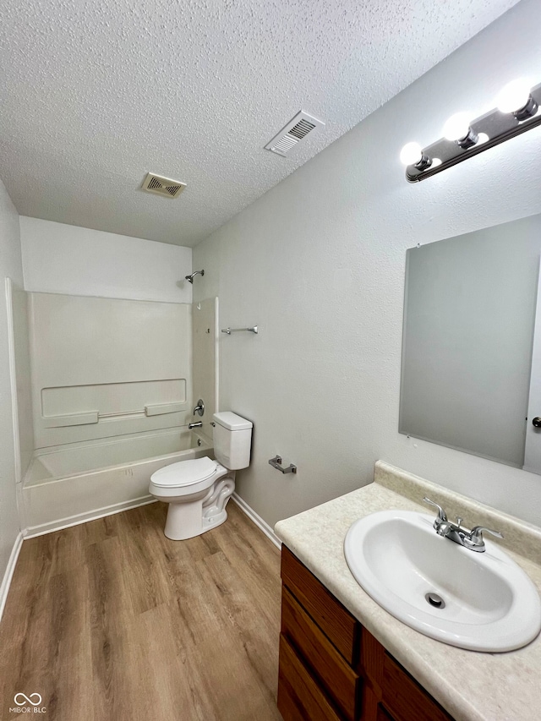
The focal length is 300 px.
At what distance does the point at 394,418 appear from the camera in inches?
48.8

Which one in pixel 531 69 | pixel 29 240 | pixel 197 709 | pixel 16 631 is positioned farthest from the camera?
pixel 29 240

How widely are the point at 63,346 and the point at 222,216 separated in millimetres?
1827

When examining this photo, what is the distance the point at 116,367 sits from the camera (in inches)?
115

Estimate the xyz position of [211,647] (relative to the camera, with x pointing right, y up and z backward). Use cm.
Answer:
(-27, -132, -137)

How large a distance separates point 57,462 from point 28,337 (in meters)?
1.11

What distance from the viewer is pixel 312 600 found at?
2.81ft

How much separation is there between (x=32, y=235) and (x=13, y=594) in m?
2.58

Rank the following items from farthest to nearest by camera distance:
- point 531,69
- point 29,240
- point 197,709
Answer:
point 29,240 > point 197,709 > point 531,69

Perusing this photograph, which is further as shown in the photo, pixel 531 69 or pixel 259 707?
pixel 259 707

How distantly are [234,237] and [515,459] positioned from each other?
227 cm

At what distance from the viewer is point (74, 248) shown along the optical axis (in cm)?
269

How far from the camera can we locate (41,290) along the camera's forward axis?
2.58 m

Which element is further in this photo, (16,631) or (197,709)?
(16,631)

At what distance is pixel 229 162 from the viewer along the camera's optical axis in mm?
1680

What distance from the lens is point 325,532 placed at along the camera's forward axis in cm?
94

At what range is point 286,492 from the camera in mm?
1902

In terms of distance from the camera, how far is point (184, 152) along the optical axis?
1.59m

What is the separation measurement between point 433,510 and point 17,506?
2527 millimetres

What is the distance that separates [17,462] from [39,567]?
673 mm

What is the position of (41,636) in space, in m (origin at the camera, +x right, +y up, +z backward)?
(-1.08, -1.30, -1.40)

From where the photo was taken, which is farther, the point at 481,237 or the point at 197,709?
the point at 197,709

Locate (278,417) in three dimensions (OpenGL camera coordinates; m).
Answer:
(0.05, -0.38, -1.95)
